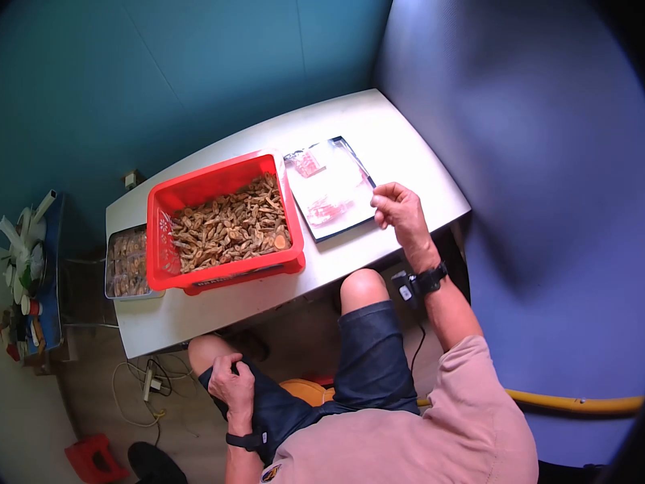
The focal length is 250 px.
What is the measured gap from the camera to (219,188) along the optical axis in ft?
1.593

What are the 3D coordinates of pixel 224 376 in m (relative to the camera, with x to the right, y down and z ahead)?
(-0.172, 0.244, 0.372)

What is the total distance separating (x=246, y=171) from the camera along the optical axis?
1.529 feet

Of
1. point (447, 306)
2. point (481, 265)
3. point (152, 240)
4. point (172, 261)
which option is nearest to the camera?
point (447, 306)

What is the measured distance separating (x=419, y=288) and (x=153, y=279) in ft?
1.530

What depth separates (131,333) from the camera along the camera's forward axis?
17.76 inches

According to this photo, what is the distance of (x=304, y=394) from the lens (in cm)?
54.4

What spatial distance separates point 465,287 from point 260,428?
0.655 metres

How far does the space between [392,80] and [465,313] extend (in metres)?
0.624

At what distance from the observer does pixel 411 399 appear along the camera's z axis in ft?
1.450

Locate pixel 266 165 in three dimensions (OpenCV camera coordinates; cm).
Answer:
(-10.7, -15.0, 46.1)

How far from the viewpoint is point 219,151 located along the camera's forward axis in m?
0.587

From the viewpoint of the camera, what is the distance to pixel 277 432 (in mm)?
400

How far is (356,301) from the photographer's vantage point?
0.471 metres

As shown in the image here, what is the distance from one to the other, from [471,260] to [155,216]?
0.760m

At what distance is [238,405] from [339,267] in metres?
0.346

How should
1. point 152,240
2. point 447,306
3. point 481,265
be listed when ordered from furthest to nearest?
point 481,265 → point 152,240 → point 447,306

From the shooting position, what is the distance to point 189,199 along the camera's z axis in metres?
0.487

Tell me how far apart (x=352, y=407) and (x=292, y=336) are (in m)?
0.484

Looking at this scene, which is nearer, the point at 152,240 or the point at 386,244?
the point at 152,240

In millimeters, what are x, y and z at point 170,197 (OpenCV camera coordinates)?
(-318, -96, 445)

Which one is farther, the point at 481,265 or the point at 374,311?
the point at 481,265
